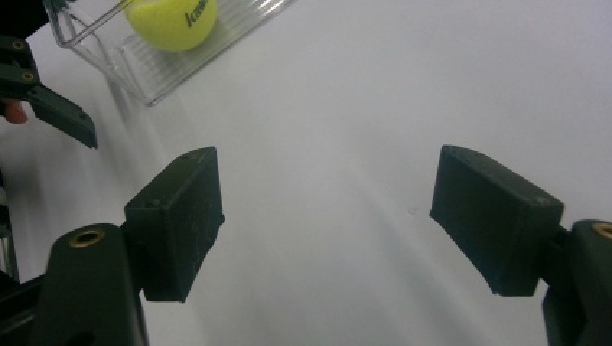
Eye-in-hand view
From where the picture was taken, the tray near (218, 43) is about 26.0 centimeters away.
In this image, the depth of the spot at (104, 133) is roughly 26.3 centimeters.
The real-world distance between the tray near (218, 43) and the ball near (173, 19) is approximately 4.6 centimeters.
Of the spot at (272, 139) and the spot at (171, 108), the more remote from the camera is the spot at (171, 108).
